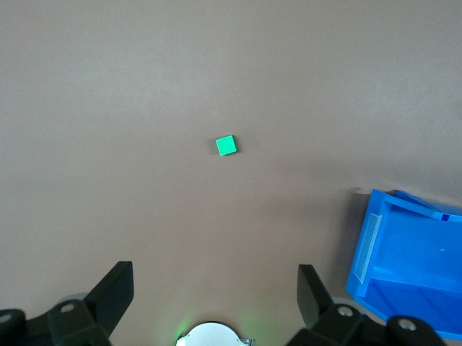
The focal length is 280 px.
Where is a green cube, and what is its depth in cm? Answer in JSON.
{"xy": [225, 144], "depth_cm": 58.3}
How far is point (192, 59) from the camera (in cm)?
58.1
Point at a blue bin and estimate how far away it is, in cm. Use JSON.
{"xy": [406, 270], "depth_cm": 64.0}
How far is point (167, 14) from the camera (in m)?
0.565
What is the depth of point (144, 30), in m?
0.574
